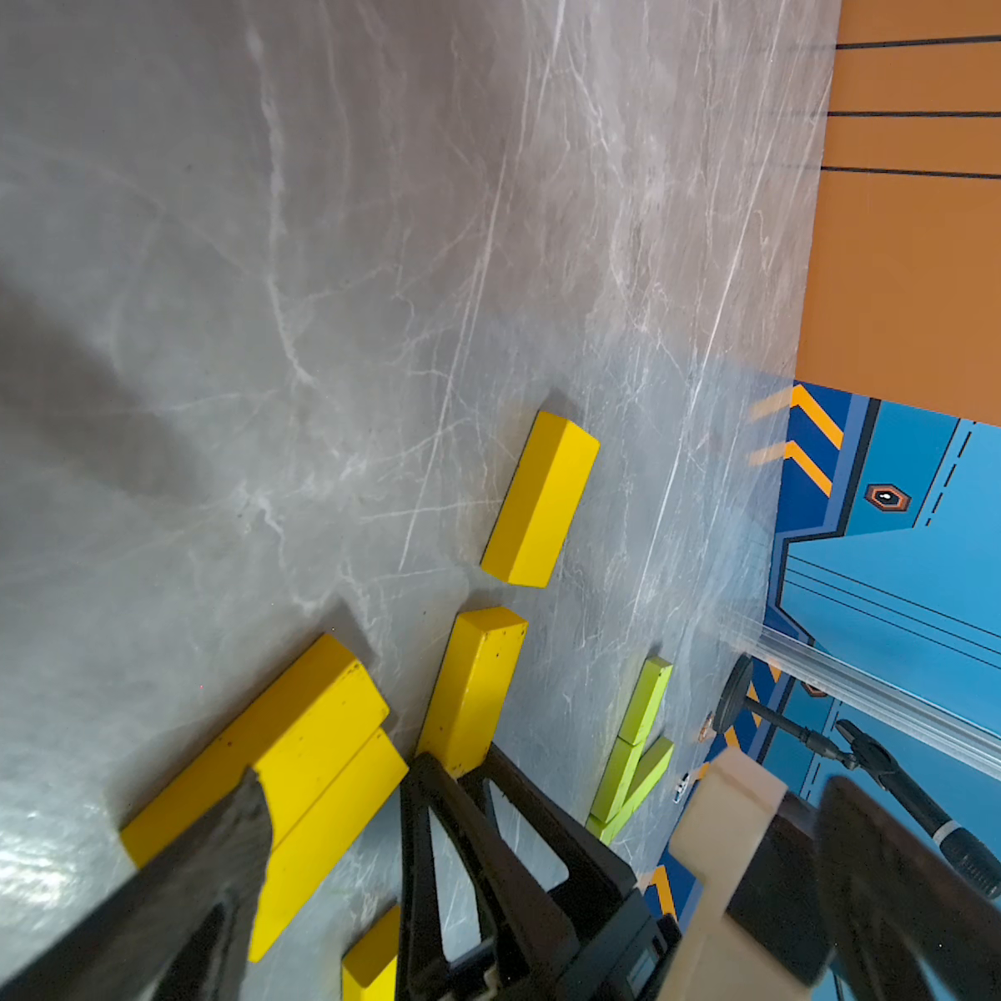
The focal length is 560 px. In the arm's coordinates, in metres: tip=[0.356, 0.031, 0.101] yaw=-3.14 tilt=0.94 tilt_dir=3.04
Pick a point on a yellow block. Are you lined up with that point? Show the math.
Yellow block: pixel (470, 685)
Going straight down, the gripper lands at: (266, 597)
Error right in the image: about 0.053 m
Error up in the image: about -0.071 m
Image right, in the arm's axes = (cos(yaw), sin(yaw)) = (cos(-3.14), sin(-3.14)) = (-1.000, -0.002)
Image up, in the arm's axes = (-sin(yaw), cos(yaw)) = (0.002, -1.000)
Move = error right * image right + error up * image up = 0.053 * (-1.000, -0.002) + (-0.071) * (0.002, -1.000) = (-0.053, 0.071) m
Target = tip + move = (0.356, 0.031) + (-0.053, 0.071) = (0.303, 0.102) m
Distance to move = sqrt((-0.053)^2 + 0.071^2) = 0.089 m
Lined up (within 0.02 m)? 0.089 >= 0.02, so no
